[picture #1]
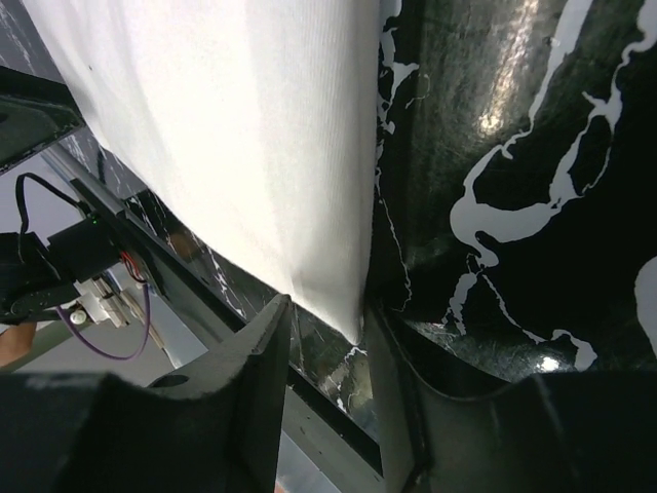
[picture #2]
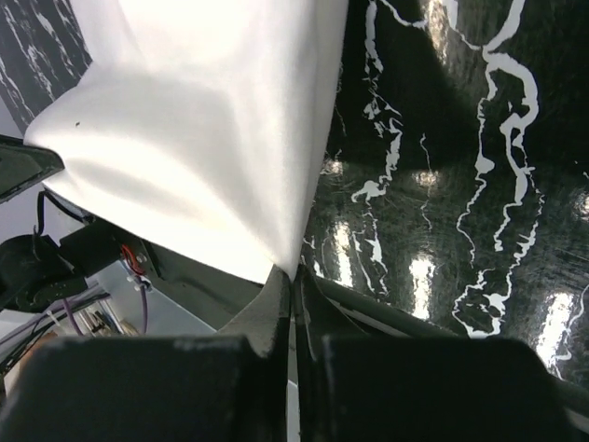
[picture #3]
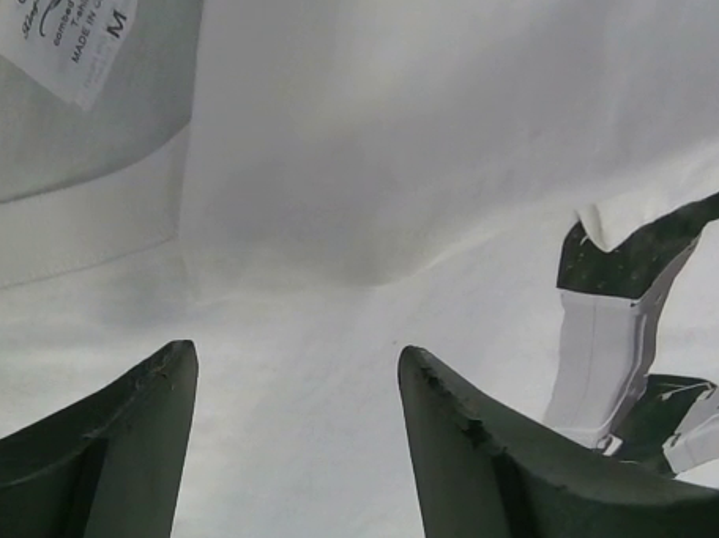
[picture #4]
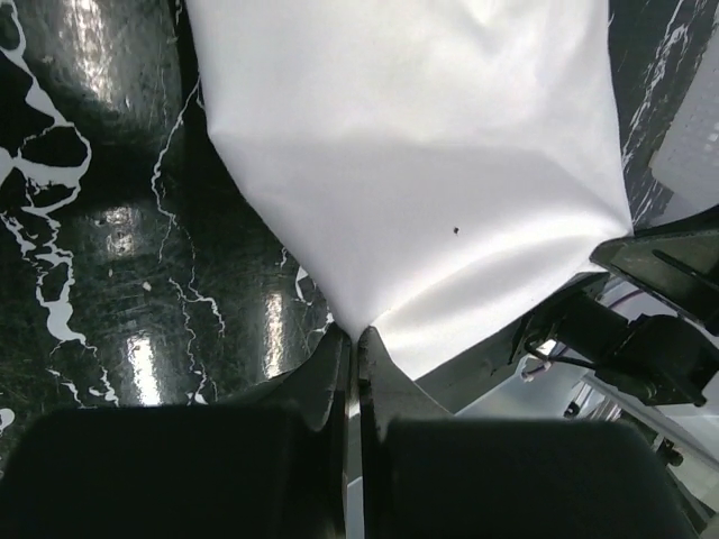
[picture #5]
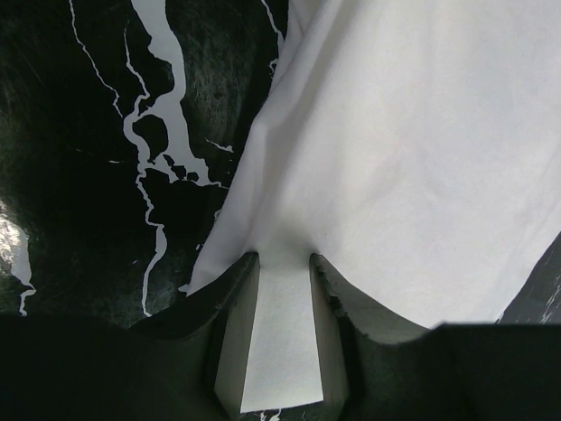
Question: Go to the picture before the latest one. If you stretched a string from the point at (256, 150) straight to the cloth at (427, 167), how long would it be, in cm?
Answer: roughly 8.2 centimeters

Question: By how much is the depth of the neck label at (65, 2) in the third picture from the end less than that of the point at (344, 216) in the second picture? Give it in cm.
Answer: 11.2 centimeters

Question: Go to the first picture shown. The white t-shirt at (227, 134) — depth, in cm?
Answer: roughly 12.9 centimeters

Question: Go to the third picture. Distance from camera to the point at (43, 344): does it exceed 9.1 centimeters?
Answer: yes

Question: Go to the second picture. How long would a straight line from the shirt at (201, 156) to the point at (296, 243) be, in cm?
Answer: roughly 8.2 centimeters

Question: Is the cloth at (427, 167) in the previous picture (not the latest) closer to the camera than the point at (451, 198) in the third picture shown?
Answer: no

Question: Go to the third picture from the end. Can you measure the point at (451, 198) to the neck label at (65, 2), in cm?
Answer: roughly 9.1 centimeters

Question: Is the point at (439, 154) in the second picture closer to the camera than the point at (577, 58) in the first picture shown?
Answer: no

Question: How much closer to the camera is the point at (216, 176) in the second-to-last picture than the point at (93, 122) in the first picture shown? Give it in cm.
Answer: 7.7 centimeters

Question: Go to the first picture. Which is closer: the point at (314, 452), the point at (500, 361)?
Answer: the point at (500, 361)

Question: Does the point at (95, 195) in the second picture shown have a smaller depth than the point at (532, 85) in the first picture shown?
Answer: no

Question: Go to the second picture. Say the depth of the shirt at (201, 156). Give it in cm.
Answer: roughly 18.2 centimeters

